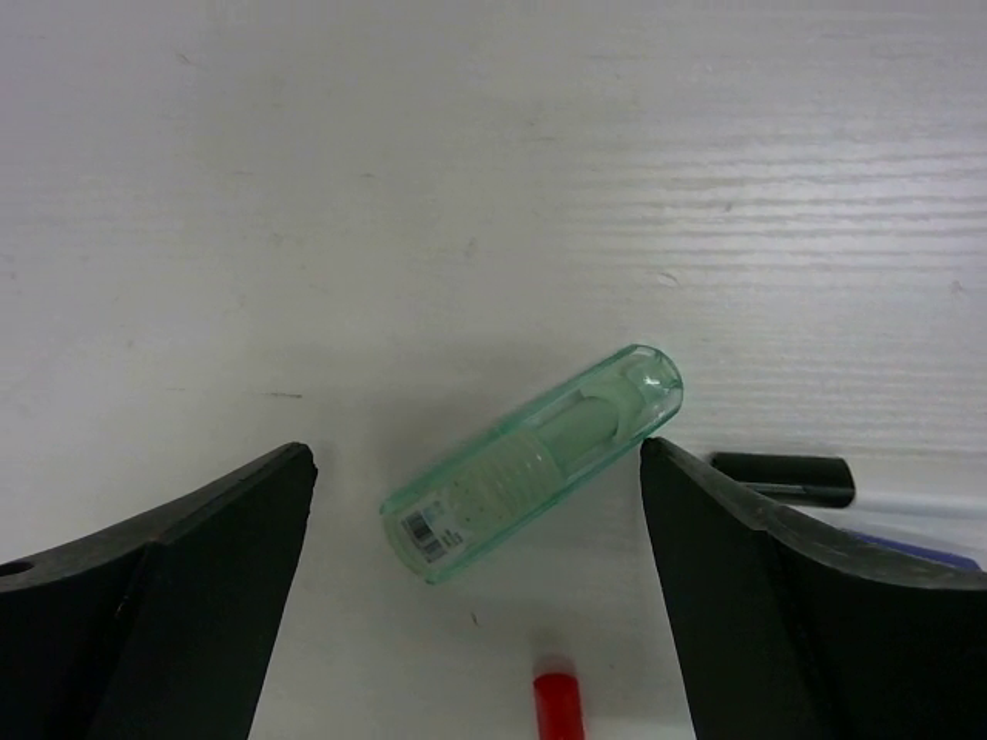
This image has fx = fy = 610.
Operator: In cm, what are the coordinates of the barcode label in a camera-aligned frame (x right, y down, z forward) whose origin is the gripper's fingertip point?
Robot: (-1.7, 2.3, 2.2)
